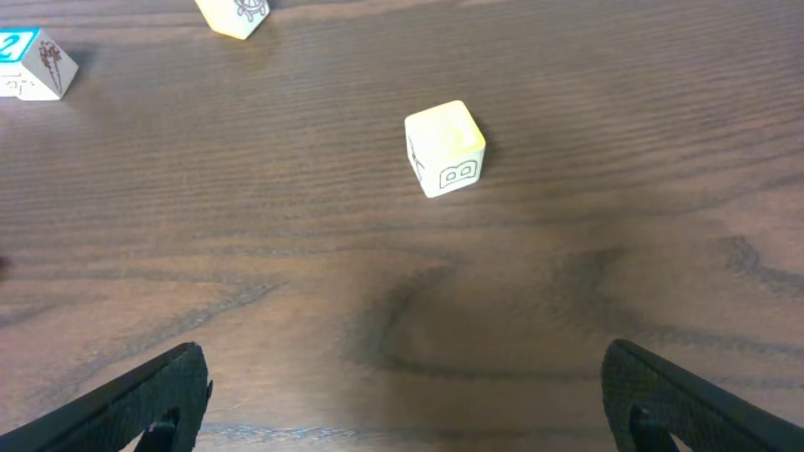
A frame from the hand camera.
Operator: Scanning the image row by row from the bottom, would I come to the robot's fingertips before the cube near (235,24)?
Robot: yes
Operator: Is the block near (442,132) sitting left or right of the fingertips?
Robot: right
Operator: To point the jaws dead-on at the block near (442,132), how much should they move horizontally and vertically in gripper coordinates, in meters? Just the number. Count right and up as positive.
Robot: [0.020, 0.032]
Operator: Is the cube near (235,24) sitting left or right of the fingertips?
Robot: left
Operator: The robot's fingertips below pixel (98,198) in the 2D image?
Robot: yes
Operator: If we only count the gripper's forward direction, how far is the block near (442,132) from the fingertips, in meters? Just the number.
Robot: 0.116
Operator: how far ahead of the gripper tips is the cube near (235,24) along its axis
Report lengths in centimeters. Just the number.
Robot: 22.0
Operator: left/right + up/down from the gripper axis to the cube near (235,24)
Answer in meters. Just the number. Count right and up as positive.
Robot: [-0.107, 0.080]
